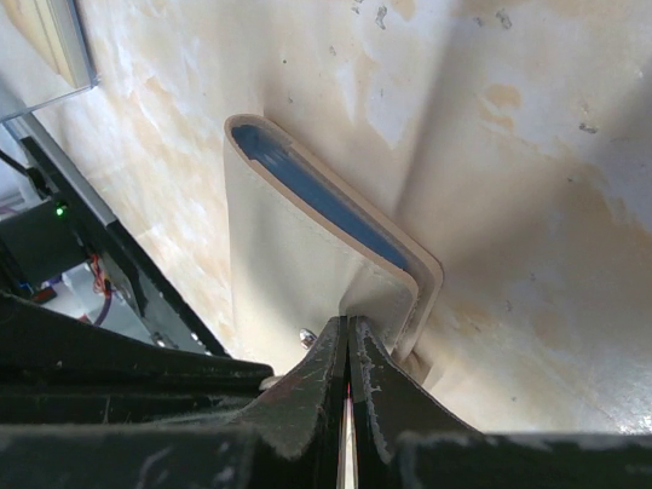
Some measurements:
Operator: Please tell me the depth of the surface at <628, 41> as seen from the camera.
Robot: 7.0 centimeters
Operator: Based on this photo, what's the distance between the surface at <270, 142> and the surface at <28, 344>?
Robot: 7.8 centimeters
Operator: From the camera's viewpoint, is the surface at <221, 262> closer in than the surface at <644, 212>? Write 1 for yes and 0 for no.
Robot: 0
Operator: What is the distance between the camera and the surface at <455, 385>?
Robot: 14.9 centimeters
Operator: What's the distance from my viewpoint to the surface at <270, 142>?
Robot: 15.1 centimeters
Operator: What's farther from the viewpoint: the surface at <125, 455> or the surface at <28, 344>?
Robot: The surface at <28, 344>
